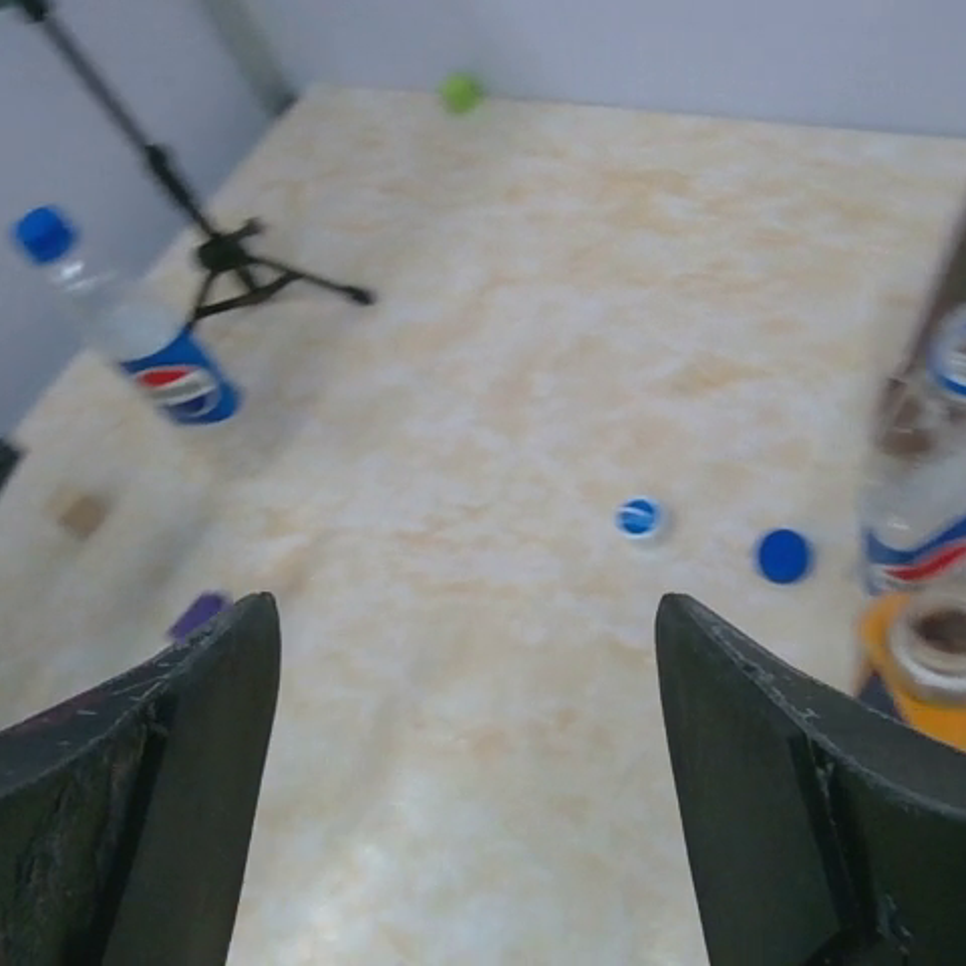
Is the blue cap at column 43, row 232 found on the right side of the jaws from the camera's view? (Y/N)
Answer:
N
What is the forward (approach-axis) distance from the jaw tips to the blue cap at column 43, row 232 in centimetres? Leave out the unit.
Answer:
34
